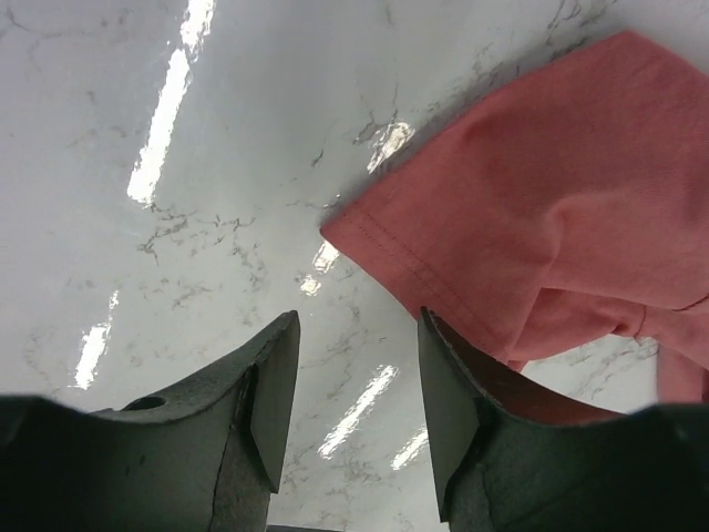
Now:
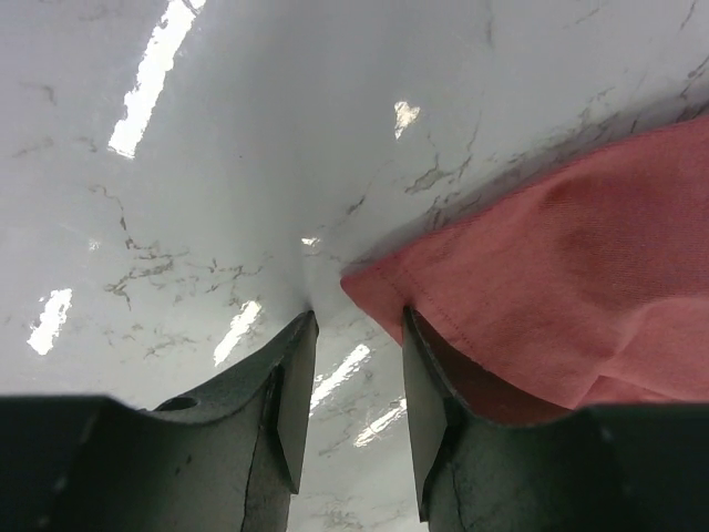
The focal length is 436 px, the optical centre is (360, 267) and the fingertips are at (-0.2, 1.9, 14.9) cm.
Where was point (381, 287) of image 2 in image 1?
[351, 230]
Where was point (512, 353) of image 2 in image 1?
[470, 274]
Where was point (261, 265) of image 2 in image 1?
[254, 216]
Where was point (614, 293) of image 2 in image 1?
[532, 206]
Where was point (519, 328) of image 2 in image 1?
[470, 252]
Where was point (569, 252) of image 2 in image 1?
[492, 179]
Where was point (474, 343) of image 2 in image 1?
[438, 271]
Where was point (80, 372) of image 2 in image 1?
[124, 327]
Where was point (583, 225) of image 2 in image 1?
[495, 155]
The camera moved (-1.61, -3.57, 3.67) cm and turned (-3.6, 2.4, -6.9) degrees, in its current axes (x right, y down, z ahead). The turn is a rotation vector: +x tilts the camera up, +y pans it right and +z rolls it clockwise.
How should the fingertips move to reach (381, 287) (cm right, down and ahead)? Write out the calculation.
Match in image 1: (351, 230)
Lens distortion: small
Corrected for the turn = (351, 230) rotated by (3.6, -2.4, 6.9) degrees = (339, 200)
Disparity in y = 200 - 287 = -87 px
Pixels from centre = 200 - 267 = -67 px
Depth = (focal length · move down - pixels from centre · move ahead) / disparity = (436 · (-3.57) - (-67) · 3.67) / (-87) = (-1556.52 - (-245.89)) / (-87) = -1310.63 / (-87) = 15.1 cm
Right of the camera = (x - centre x) · depth / focal length = (381 - 360) · 15.1 / 436 = 0.7 cm
Down from the camera = (y - centre y) · depth / focal length = (287 - 267) · 15.1 / 436 = 0.7 cm
From the fingertips = (right, down, depth) - fingertips = (0.7, 0.7, 15.1) - (-0.2, 1.9, 14.9) = (0.9, -1.2, 0.2) cm
Would closing now pinch that exact spot? maybe
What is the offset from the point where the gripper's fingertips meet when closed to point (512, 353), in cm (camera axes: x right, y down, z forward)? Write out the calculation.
Match in image 1: (470, 274)
Lens distortion: small
Corrected for the turn = (470, 274) rotated by (3.6, -2.4, 6.9) degrees = (451, 259)
Disparity in y = 259 - 353 = -94 px
Pixels from centre = 259 - 267 = -8 px
Depth = (focal length · move down - pixels from centre · move ahead) / disparity = (436 · (-3.57) - (-8) · 3.67) / (-94) = (-1556.52 - (-29.36)) / (-94) = -1527.16 / (-94) = 16.2 cm
Right of the camera = (x - centre x) · depth / focal length = (512 - 360) · 16.2 / 436 = 5.6 cm
Down from the camera = (y - centre y) · depth / focal length = (353 - 267) · 16.2 / 436 = 3.2 cm
From the fingertips = (right, down, depth) - fingertips = (5.6, 3.2, 16.2) - (-0.2, 1.9, 14.9) = (5.8, 1.3, 1.3) cm
Would closing now pinch that exact spot? no
